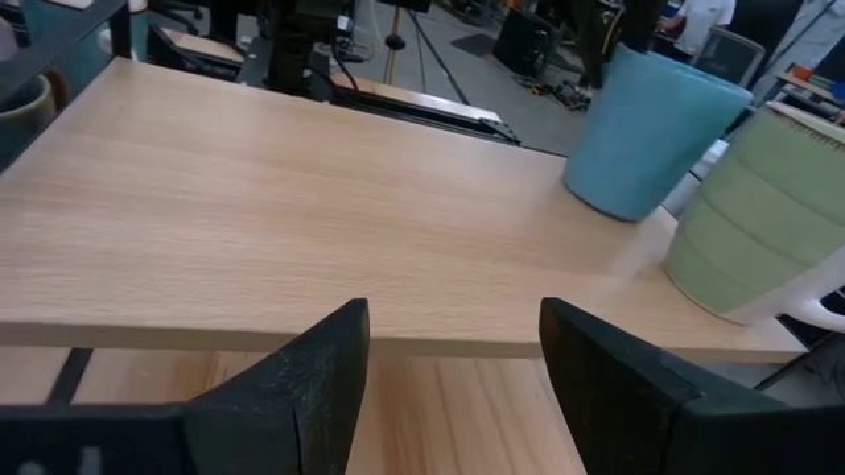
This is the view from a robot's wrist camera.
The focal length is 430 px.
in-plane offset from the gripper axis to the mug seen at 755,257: Right by 16 cm, down by 3 cm.
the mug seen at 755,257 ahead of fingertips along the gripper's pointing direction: 10 cm.
